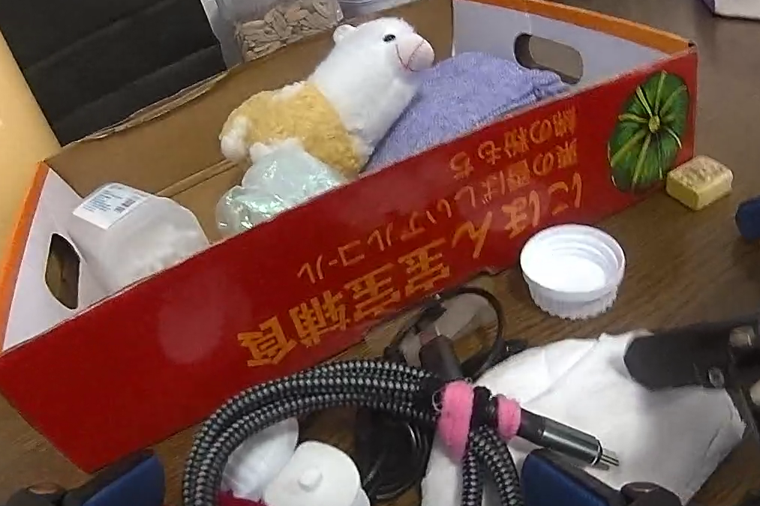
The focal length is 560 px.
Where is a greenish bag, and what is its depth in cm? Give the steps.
Position in the image: (274, 184)
Endpoints: (216, 213), (318, 161)
Size in the image = √((318 − 216)² + (213 − 161)²) = 114 px
Physical size ≈ 5.0 cm
Distance = focal length × physical size ÷ size in the image = 560 × 5.0 ÷ 114 = 24.6 cm
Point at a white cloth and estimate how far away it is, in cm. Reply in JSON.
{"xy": [611, 431], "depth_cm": 15.0}
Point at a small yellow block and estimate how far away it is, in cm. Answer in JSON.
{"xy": [699, 180], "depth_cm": 22.1}
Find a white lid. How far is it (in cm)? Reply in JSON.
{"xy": [574, 266], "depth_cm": 19.9}
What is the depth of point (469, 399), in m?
0.15
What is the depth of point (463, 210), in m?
0.20
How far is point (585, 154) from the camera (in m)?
0.20
